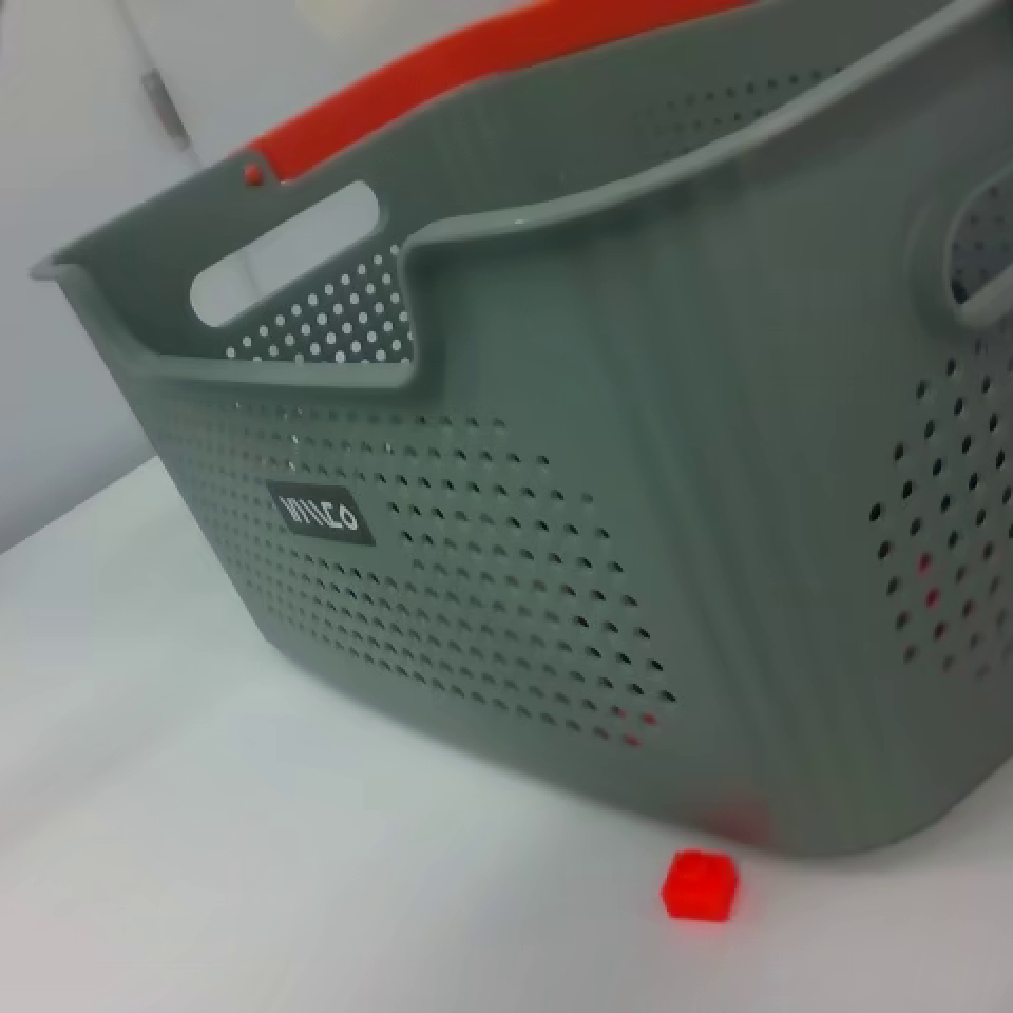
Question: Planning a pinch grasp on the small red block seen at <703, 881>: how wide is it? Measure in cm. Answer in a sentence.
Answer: In reality, the small red block seen at <703, 881> is 1.9 cm wide.

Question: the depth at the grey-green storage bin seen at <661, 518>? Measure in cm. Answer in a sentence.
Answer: The distance from the camera to the grey-green storage bin seen at <661, 518> is 29.8 cm.

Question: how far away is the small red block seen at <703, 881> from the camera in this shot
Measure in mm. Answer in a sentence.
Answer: From where the picture was taken, the small red block seen at <703, 881> is about 347 mm away.

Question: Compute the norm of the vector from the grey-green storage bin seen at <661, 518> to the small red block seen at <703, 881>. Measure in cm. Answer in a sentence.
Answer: The direct distance between the grey-green storage bin seen at <661, 518> and the small red block seen at <703, 881> works out to 11.1 cm.

